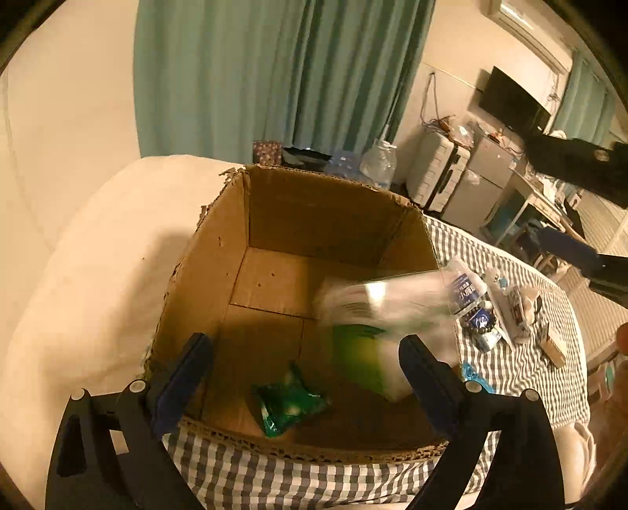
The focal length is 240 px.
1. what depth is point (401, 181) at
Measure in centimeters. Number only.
181.9
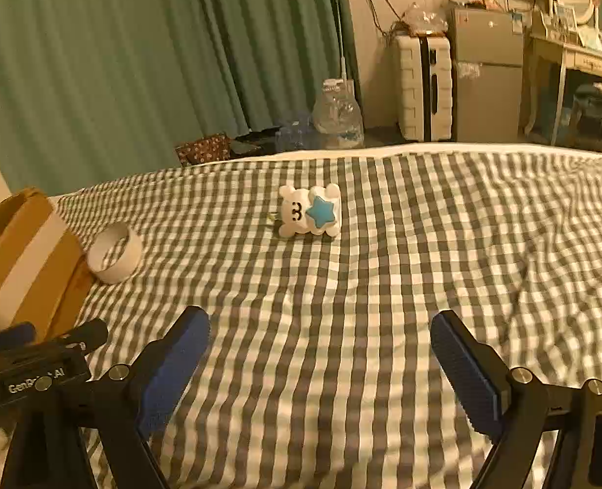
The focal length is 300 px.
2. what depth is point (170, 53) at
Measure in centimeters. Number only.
124.3
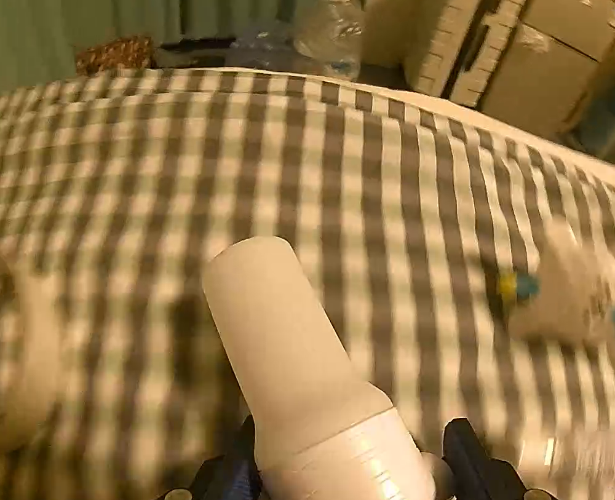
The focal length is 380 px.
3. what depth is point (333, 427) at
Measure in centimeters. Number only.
7.6
